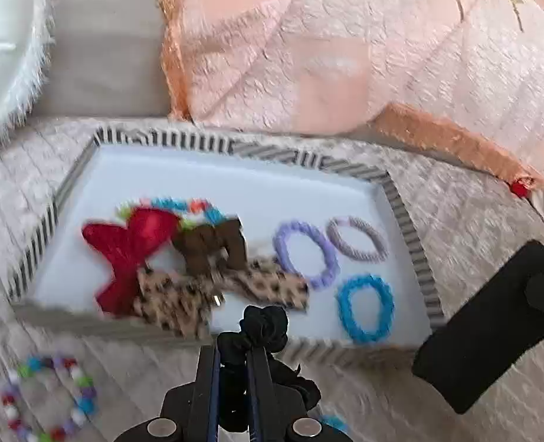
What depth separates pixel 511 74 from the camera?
0.48 meters

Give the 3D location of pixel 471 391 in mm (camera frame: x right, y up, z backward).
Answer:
(119, -91, -170)

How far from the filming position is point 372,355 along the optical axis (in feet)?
0.80

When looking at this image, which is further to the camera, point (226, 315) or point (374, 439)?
point (226, 315)

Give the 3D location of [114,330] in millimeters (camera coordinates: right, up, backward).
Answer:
(-104, -71, -217)

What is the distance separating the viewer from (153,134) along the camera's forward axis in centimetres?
37.0

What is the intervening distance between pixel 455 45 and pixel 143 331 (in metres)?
0.54

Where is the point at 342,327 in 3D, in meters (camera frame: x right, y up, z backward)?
(0.058, -0.084, -0.280)

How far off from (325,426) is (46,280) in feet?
0.85

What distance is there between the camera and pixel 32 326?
0.22 m

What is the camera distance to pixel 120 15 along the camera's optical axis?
15.99 inches

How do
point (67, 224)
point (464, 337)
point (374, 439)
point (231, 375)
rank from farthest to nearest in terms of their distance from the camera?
point (67, 224)
point (374, 439)
point (464, 337)
point (231, 375)

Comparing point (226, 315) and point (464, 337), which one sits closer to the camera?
point (464, 337)

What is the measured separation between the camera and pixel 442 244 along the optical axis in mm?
404

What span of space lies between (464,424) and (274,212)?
0.871 feet

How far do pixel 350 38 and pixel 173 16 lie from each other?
22.6 cm

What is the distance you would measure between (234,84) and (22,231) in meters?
0.32

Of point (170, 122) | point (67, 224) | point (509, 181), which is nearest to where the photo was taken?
point (67, 224)

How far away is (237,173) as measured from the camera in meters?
0.40

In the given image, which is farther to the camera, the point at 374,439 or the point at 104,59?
the point at 104,59

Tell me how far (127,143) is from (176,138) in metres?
0.06

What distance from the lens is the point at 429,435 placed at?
0.734 ft

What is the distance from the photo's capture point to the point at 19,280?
210 mm
